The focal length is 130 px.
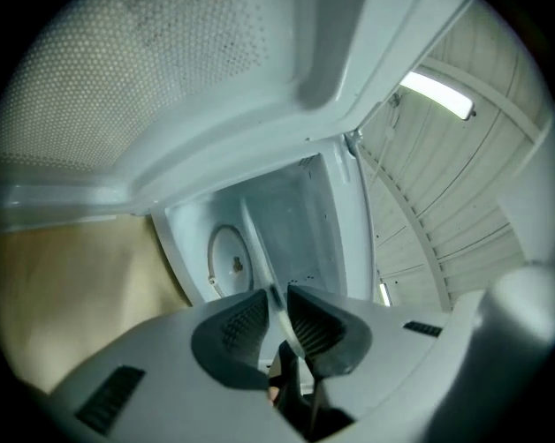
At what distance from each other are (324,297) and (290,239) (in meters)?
0.319

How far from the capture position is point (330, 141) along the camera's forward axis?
9.9 cm

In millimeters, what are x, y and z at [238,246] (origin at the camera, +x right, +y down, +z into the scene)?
(-93, 60, 305)

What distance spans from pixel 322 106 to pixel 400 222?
9.975 ft

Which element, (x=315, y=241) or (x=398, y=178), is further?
(x=398, y=178)

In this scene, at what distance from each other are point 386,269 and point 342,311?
157.51 inches

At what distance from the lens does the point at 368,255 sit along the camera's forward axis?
125mm

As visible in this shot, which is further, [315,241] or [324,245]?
[315,241]

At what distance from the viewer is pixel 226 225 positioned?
0.280 m

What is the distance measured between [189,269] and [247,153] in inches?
6.25

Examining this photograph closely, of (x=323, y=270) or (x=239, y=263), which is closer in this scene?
(x=239, y=263)

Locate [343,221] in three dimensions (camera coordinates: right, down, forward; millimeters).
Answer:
(64, 0, 122)

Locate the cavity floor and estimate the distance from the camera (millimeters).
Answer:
[229, 261], 254 millimeters

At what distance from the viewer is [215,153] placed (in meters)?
0.078

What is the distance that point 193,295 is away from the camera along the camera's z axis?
6.09 inches

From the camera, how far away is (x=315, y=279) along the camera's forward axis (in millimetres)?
369

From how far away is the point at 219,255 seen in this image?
229 millimetres

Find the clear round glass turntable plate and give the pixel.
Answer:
[259,248]

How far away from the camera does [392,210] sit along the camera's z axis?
2.174 meters
